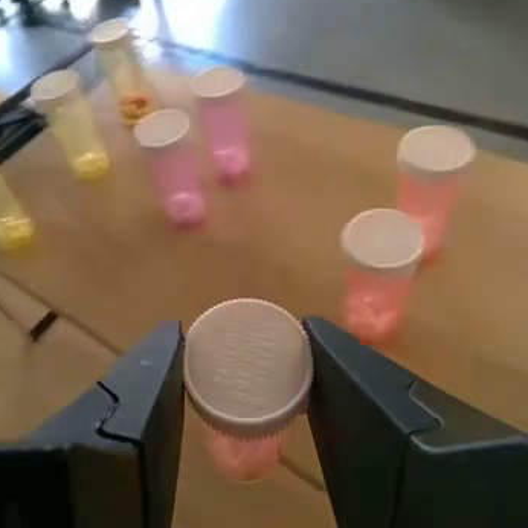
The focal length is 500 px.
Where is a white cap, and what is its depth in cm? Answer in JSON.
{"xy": [247, 351], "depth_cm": 9.4}
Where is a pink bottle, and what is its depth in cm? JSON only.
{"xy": [438, 151], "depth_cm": 18.7}
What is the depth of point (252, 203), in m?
0.27
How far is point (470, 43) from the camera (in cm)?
192.5
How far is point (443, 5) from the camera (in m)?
2.12
